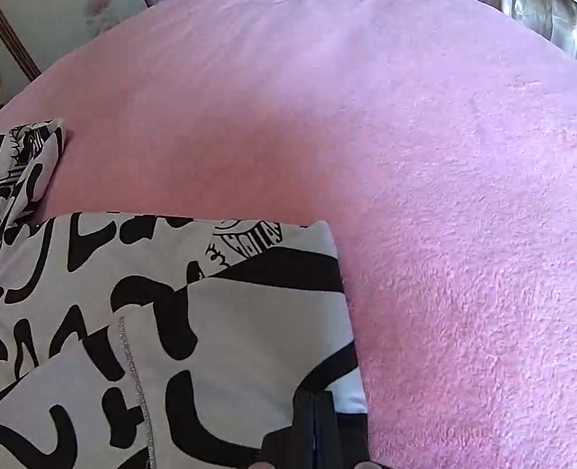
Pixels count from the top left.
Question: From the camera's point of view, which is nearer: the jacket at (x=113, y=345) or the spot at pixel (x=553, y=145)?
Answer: the jacket at (x=113, y=345)

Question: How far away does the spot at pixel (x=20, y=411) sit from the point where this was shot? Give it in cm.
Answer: 13.9 centimetres

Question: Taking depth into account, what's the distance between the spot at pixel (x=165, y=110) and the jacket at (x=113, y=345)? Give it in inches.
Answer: 9.5 inches

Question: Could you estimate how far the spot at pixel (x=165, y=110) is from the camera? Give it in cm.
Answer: 31.0 centimetres

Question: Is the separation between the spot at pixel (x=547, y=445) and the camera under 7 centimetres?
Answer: nope

